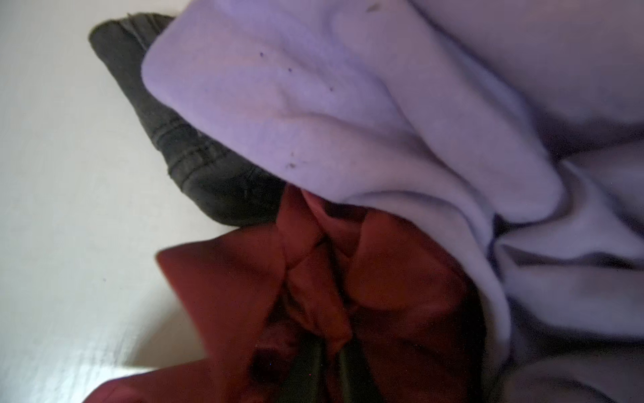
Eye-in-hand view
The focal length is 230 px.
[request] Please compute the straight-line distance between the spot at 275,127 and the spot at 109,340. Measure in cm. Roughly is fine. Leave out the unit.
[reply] 13
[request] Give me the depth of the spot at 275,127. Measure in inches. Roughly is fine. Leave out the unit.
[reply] 3
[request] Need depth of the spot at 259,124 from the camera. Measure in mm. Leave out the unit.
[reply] 77
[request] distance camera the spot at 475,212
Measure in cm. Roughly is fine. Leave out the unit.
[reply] 7
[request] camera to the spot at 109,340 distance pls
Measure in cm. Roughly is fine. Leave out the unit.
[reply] 11
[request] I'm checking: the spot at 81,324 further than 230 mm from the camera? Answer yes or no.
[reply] No
